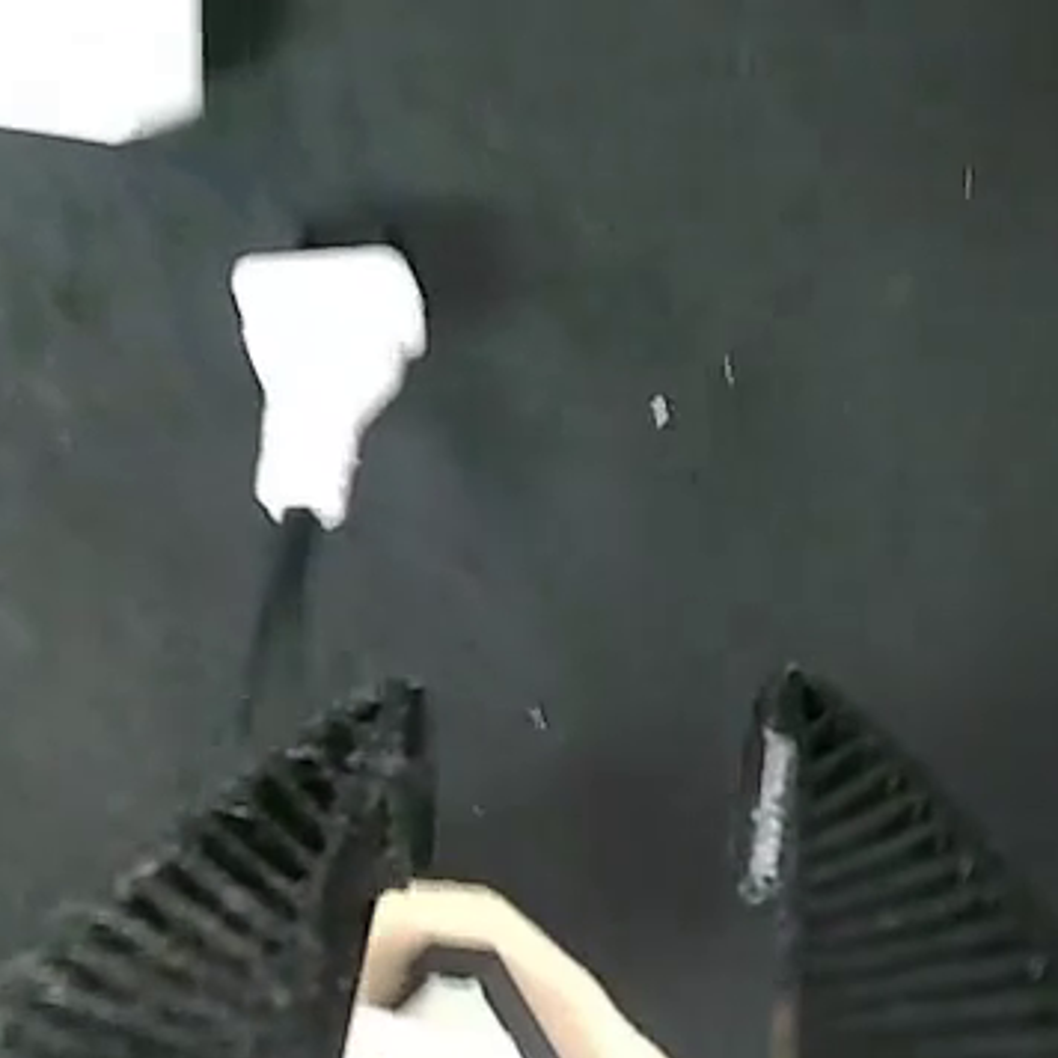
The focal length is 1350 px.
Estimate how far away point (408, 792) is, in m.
0.125
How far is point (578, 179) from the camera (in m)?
0.190
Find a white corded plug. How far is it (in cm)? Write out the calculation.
Position in the image: (334, 325)
Edge pixels: (323, 252), (350, 488)
Span in pixels = √((350 − 323)² + (488 − 252)²) = 238 px
Actual span ≈ 3.7 cm
Distance = focal length × actual span ÷ span in pixels = 1350 × 3.7 ÷ 238 = 21.0 cm
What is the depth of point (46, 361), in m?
0.204
